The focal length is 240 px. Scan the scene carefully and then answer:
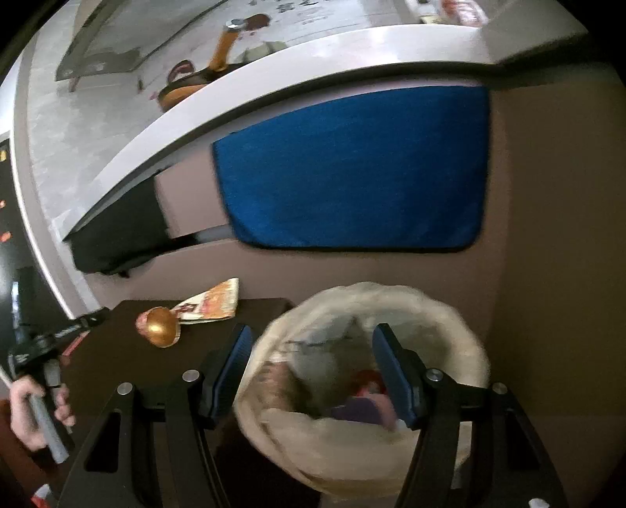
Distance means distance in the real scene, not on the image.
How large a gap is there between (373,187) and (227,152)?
20.5cm

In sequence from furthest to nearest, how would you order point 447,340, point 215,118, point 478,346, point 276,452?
point 215,118
point 447,340
point 478,346
point 276,452

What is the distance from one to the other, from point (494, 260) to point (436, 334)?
16.2 cm

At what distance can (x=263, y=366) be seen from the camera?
0.233 meters

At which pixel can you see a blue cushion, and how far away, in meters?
(352, 171), 0.276 meters

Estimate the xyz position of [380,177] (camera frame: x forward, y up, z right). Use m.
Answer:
(0.270, 0.105, 0.085)

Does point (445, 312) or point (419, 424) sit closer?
point (419, 424)

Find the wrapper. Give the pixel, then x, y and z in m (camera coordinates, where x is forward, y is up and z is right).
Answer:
(213, 303), at (0.407, -0.070, -0.176)

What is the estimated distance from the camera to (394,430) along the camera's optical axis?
146 millimetres

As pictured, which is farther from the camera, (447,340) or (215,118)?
(215,118)

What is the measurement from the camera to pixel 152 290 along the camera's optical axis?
533 millimetres

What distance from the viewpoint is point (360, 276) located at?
1.171 ft

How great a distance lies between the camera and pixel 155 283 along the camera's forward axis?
0.511 m

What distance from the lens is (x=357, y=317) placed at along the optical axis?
31.1 centimetres

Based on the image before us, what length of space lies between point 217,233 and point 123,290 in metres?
0.501

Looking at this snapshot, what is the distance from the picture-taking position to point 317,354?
11.66 inches

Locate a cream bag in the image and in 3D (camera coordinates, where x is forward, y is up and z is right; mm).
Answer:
[450, 336], at (218, -77, 149)

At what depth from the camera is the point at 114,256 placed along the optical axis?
47.4 centimetres

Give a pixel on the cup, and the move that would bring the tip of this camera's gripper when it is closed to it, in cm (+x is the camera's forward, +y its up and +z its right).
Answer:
(159,326), offset (21.1, -6.9, -25.9)

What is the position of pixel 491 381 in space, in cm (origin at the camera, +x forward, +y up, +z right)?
(31.1, -21.7, 33.2)

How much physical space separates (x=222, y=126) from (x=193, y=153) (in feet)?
0.222

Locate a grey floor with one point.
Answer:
(71,117)
